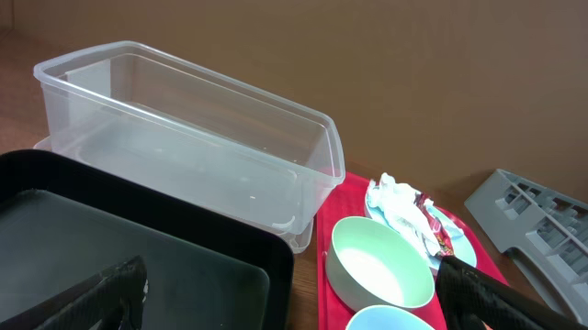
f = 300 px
**Question:** How far is the point at (252, 136) from me, looking through this camera? No need to be exact.
**Answer:** 479 millimeters

**Question:** Give the depth of the point at (114, 45) relative to the camera. No need to be exact.
**Answer:** 382 millimeters

**Question:** camera to the point at (180, 285) distance pls
No need to be exact.
**Answer:** 258 millimeters

**Question:** Depth estimate for the point at (397, 133), please. No need to be exact.
**Answer:** 616 millimeters

**Question:** Report the depth value at the point at (569, 28). No need to be exact.
**Answer:** 498 millimeters

**Question:** Tell me the distance from the camera to the point at (247, 185). No need to be exact.
**Answer:** 317 millimeters

**Question:** What depth would a depth sensor at the camera report for the point at (339, 197)? No need to be exact.
**Answer:** 478 millimeters

